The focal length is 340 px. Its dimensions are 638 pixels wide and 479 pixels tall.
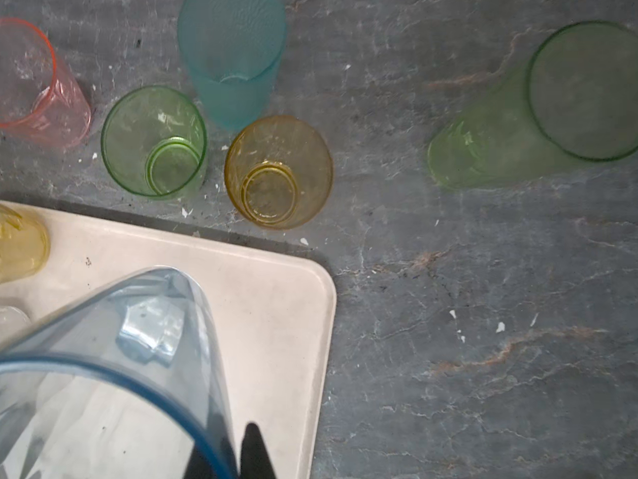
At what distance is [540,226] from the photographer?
0.408m

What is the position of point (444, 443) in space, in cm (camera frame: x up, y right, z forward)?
(-18.6, 11.6, 37.3)

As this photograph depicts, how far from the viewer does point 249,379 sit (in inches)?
13.05

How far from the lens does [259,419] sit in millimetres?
331

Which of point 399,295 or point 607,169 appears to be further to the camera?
point 607,169

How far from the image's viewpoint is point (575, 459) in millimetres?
399

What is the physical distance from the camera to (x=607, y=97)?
288mm

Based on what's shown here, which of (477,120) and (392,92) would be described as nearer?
(477,120)

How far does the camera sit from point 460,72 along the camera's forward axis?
1.319ft

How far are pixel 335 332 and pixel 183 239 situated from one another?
0.176 meters

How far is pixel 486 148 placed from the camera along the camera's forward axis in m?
0.298

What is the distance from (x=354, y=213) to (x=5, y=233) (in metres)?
0.319

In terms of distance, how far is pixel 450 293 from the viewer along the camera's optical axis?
384mm

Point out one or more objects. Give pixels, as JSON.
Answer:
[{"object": "pale blue tumbler", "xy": [92, 360]}]

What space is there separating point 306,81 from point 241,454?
35.3cm

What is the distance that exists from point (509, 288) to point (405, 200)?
130 mm

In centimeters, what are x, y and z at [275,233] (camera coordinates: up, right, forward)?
(0.6, -4.7, 34.9)
